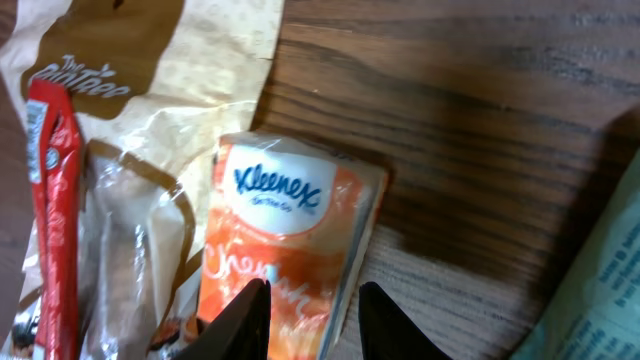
If the wrist camera were rolled a half turn about its viewing axis before the shot, which side of the orange Kleenex tissue pack seen at 296,196 would the teal packet seen at 587,328 appear on, left or right? Answer in JSON. Answer: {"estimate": "left"}
To keep a tool well away from the teal packet seen at 587,328, on which side of the orange Kleenex tissue pack seen at 296,196 should it wait, left or right in the image? Answer in JSON. Answer: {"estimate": "left"}
